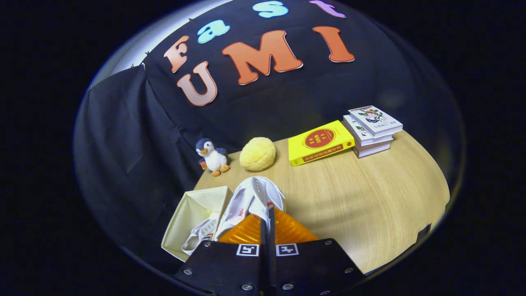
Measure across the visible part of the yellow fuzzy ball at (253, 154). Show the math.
Physical span ≈ 15.3 cm
Edge pixels: (239, 154), (276, 154)
Apparent span = 276 - 239 = 37 px
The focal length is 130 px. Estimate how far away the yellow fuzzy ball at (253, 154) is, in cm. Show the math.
Distance = focal length × physical span / apparent span = 130 × 15.3 / 37 = 53.8 cm
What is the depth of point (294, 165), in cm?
52.3
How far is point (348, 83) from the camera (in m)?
0.509
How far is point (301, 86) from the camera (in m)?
0.588
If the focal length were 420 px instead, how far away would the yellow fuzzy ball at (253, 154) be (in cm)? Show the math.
Distance = focal length × physical span / apparent span = 420 × 15.3 / 37 = 173.7 cm
